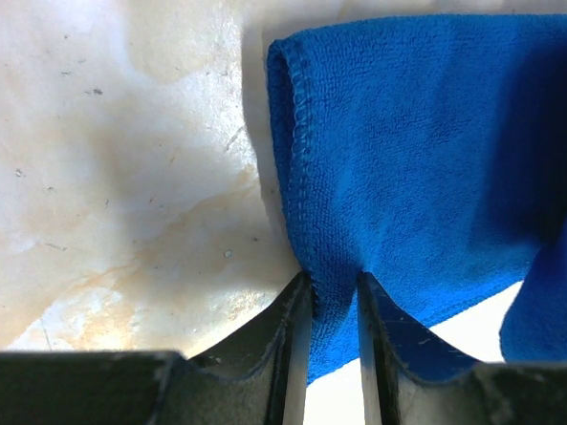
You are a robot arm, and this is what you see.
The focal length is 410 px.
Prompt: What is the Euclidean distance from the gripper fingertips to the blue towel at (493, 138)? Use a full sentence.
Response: The distance from the fingertips to the blue towel at (493, 138) is 8.5cm.

